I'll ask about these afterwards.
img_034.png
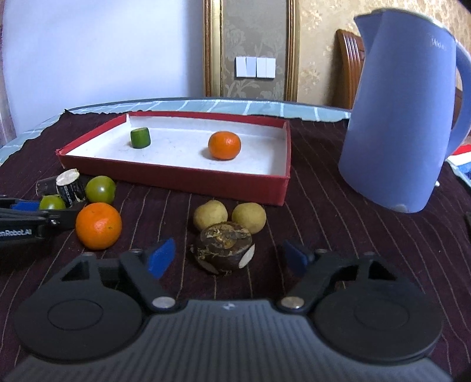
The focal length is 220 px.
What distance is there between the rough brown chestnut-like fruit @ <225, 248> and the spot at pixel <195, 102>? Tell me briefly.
Roughly 52.8 cm.
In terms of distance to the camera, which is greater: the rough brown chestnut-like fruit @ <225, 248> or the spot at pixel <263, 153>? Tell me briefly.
The spot at pixel <263, 153>, I'd say.
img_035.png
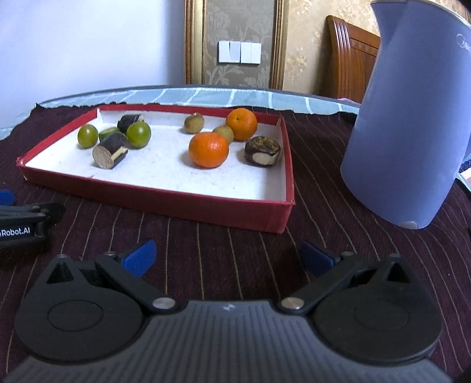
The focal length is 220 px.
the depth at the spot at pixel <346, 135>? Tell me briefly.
About 34.2 cm.
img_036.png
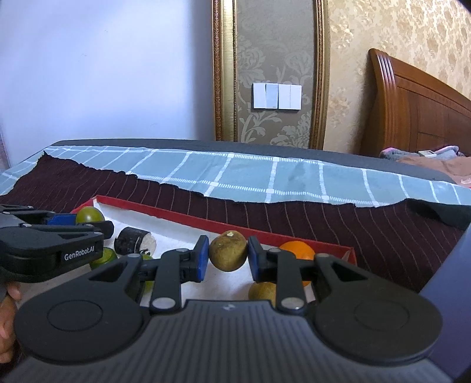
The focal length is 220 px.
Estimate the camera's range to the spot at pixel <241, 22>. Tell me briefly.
57.7 cm.
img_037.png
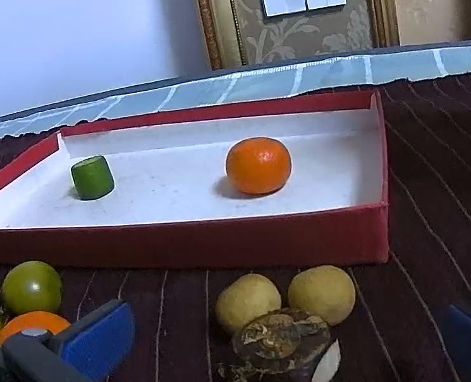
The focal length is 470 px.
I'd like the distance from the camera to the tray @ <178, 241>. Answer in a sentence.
I'd estimate 24.2 cm.
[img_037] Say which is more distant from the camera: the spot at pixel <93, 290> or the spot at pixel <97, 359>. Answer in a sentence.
That's the spot at pixel <93, 290>.
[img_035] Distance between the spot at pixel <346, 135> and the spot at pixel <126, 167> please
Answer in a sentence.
It comes to 35.1 cm.
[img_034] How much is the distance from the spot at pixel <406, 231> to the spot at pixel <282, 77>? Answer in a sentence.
I'd say 88.3 cm.
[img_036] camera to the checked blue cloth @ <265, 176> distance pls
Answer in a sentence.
That's 37.6 cm.
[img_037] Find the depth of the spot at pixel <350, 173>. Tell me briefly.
31.4 cm from the camera.
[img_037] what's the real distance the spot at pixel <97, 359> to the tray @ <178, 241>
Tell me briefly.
Somewhere around 13.7 cm.
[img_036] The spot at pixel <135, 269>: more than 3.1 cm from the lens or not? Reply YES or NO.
YES
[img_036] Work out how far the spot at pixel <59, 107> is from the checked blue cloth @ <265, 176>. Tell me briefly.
Somewhere around 97.7 cm.
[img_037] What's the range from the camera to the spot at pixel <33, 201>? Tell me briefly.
Roughly 39.5 cm.
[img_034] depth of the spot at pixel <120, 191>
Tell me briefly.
Roughly 23.1 cm.
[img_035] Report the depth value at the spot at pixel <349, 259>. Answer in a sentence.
It's 7.9 cm away.
